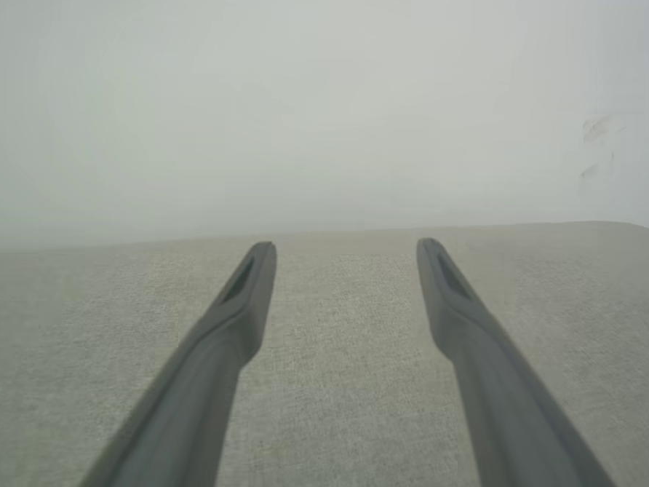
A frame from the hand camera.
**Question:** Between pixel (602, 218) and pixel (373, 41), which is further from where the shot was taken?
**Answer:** Pixel (602, 218).

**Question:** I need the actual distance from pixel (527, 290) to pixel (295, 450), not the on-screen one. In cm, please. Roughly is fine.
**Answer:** 25cm.

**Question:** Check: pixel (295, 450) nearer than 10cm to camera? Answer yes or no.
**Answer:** No.

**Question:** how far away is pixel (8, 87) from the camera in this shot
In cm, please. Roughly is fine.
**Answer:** 43cm.

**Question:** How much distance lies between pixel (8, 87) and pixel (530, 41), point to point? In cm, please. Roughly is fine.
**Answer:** 70cm.

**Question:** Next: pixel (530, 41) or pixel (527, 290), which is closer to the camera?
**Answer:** Pixel (527, 290).

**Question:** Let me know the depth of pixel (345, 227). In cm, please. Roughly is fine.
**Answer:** 61cm.

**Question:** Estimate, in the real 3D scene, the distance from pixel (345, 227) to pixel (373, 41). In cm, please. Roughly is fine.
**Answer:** 29cm.

